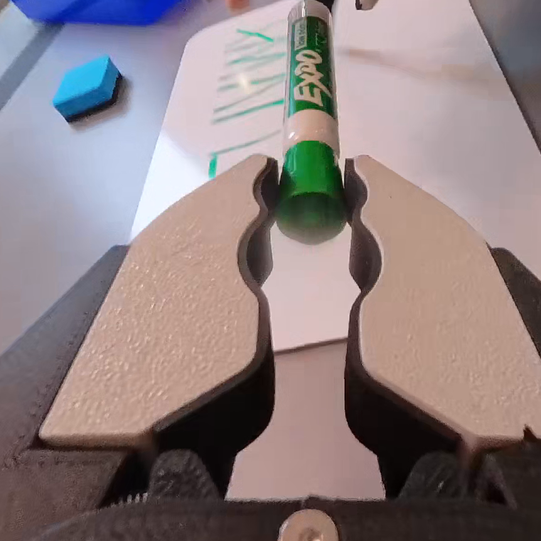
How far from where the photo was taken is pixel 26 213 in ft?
1.238

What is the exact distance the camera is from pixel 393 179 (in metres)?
0.111

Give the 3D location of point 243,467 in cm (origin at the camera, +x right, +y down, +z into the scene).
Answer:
(-0.8, 7.3, 20.8)

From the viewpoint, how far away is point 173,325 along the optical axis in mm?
82

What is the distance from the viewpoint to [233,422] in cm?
7.6

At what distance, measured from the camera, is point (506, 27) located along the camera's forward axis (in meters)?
0.280

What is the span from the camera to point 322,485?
0.192m

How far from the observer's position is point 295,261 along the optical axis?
0.250 metres

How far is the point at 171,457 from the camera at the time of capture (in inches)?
2.58

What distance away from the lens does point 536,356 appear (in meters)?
0.074

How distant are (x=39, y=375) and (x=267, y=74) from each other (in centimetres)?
32.3

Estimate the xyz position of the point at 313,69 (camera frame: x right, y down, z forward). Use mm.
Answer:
(14, -63, 149)

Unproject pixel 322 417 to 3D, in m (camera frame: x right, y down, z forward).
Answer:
(0.022, 0.054, 0.205)
